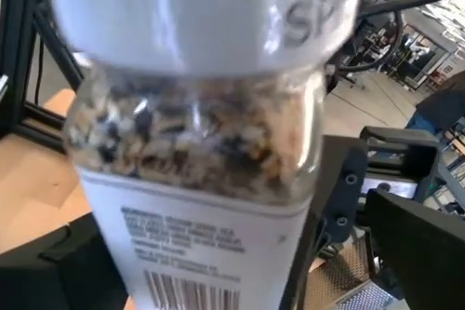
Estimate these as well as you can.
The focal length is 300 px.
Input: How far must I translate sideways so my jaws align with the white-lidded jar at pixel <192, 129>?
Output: left: 1.7 cm
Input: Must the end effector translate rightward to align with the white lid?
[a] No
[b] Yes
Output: [a] No
